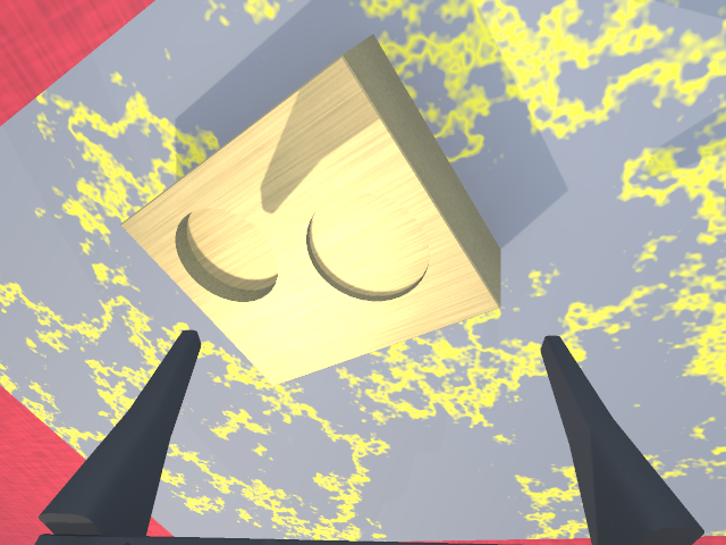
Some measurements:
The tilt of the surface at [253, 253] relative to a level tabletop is 0 degrees.
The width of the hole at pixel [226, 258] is 4.1 cm.
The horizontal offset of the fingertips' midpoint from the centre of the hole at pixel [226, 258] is 6.1 cm.
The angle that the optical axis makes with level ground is 53 degrees.
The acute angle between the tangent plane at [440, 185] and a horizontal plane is 90 degrees.
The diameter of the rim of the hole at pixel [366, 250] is 4.3 cm.
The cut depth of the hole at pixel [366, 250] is 0.3 cm.
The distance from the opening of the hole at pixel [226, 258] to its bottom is 0.8 cm.
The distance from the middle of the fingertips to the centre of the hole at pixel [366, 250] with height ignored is 1.7 cm.
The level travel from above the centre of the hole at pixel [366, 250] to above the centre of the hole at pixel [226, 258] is 5.5 cm.
